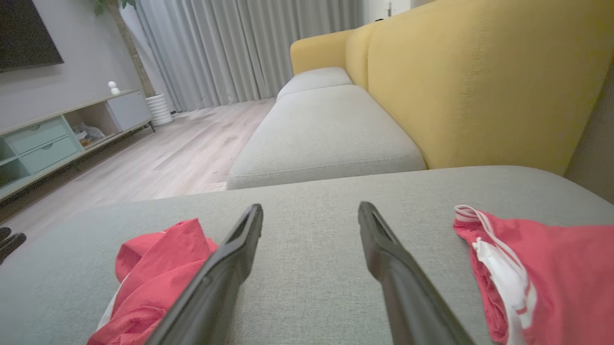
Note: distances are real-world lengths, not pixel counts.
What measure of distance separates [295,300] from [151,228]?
0.314 metres

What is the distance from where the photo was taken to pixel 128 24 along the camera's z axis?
290.9 cm

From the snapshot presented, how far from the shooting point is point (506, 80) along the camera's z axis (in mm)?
446

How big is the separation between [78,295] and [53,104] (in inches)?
110.60

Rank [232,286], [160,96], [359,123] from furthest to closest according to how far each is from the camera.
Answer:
[160,96], [359,123], [232,286]

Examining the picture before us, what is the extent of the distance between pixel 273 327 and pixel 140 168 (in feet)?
6.739

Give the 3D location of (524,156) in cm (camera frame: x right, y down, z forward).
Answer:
(48.1, -7.9, 51.3)

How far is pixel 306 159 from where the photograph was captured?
647 millimetres

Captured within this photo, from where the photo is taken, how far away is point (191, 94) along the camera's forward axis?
3.599m

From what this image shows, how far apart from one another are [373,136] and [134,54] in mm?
3346

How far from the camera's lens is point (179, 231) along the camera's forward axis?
0.256 m

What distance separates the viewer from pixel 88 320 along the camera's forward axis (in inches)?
10.72

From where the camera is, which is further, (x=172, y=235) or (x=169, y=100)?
(x=169, y=100)

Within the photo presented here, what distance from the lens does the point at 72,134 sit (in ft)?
6.081

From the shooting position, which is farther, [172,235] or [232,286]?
[172,235]

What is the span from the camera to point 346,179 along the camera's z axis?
18.54 inches

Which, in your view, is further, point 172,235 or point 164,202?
point 164,202

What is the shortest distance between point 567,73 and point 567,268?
0.447m

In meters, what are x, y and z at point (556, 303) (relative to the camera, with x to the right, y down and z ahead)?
(0.197, 0.088, 0.177)

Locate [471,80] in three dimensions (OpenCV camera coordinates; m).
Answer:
(0.332, -0.227, 0.470)

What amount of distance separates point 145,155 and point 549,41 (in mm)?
2560

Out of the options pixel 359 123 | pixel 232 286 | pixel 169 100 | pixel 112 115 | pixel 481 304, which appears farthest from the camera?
pixel 169 100

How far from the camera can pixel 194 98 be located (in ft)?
11.906
